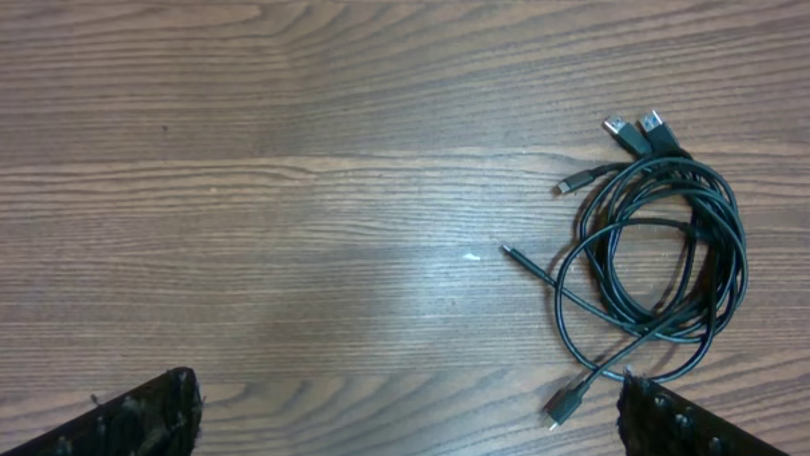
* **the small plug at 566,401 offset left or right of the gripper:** right by 0.104 metres
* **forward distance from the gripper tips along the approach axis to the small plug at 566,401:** 0.150 metres
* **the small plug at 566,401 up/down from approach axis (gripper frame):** down by 0.159 metres
